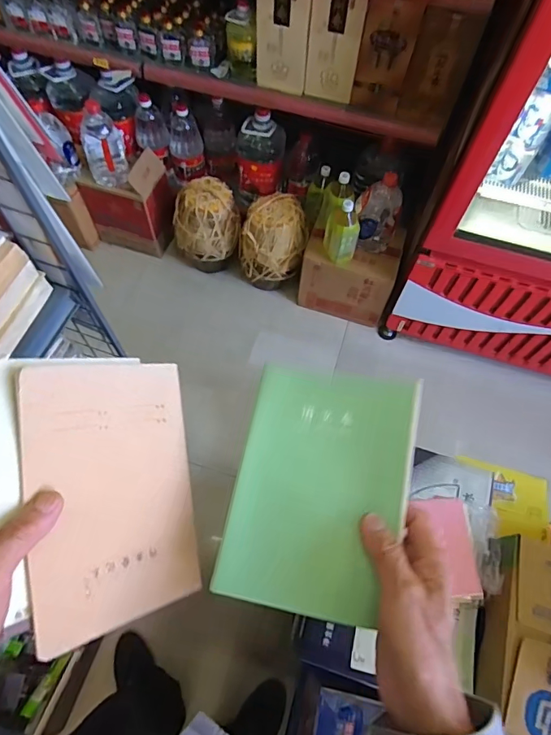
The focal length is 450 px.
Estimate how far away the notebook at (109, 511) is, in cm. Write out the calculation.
Endpoints: (86, 360), (115, 630)
Actual span ≈ 22.0 cm
Span in the image = √((115 - 86)² + (630 - 360)²) = 272 px
Distance = focal length × actual span / span in the image = 450 × 22.0 / 272 = 36.4 cm
